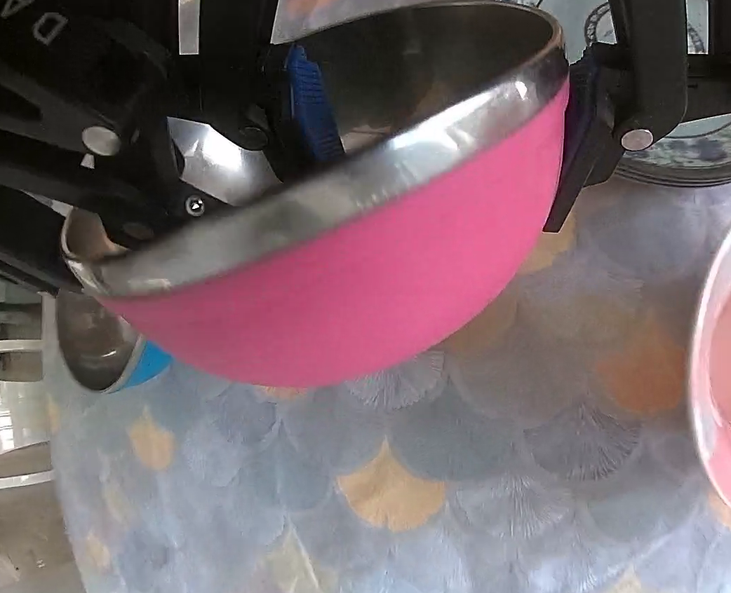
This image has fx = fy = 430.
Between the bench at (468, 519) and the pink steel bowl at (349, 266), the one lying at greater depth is the bench.
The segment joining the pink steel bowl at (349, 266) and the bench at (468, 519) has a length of 6.6 in.
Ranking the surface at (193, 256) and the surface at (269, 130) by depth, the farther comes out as the surface at (269, 130).
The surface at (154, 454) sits 10.9 in from the camera.
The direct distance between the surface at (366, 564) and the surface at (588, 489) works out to 4.8 in.
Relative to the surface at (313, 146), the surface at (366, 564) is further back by 4.4 in.
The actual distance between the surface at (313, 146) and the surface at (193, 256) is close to 1.7 in.
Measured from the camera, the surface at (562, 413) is 6.6 in away.
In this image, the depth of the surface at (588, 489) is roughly 6.3 in.
